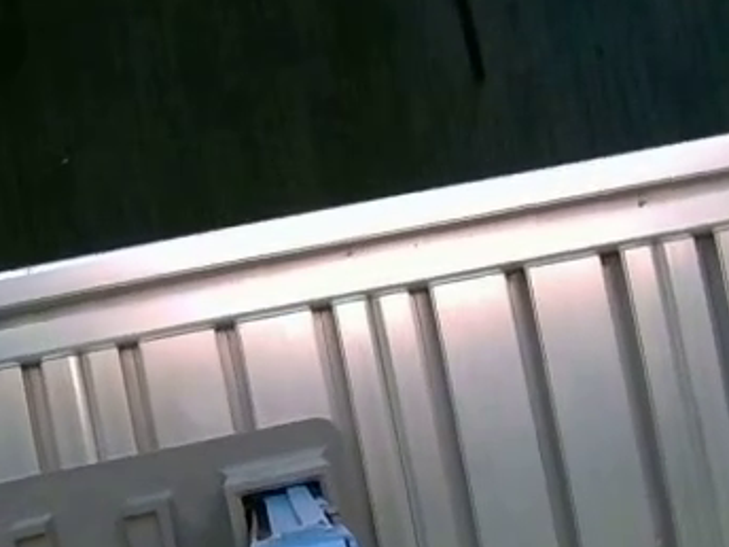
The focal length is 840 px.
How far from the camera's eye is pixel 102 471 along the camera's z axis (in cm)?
31.1

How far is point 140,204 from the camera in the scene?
1.14 metres

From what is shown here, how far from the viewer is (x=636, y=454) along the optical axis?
34.7 centimetres

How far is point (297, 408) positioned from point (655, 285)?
154 mm

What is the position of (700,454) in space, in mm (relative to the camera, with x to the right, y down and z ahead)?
(136, 74, 350)

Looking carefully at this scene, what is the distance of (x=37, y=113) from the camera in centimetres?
113.6

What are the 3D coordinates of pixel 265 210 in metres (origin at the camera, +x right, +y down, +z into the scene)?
(-0.136, -0.084, 1.157)

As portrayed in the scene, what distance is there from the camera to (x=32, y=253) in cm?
110.9

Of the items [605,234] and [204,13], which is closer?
[605,234]

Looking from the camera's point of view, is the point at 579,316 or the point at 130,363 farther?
the point at 579,316

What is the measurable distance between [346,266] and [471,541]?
12.2cm

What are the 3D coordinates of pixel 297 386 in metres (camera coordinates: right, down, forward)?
(-0.027, 0.045, 0.333)

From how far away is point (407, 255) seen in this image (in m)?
0.35

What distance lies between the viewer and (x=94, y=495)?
308mm

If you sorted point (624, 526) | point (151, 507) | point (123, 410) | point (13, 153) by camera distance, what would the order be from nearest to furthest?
1. point (151, 507)
2. point (123, 410)
3. point (624, 526)
4. point (13, 153)

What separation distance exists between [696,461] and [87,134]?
3.216 ft

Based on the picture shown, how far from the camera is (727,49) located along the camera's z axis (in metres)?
1.29

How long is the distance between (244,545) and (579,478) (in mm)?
141

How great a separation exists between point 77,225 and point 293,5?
1.402 feet

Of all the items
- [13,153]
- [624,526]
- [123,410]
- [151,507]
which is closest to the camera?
[151,507]

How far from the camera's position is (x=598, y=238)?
35.7cm

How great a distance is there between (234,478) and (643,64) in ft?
3.70

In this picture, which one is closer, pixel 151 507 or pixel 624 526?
pixel 151 507
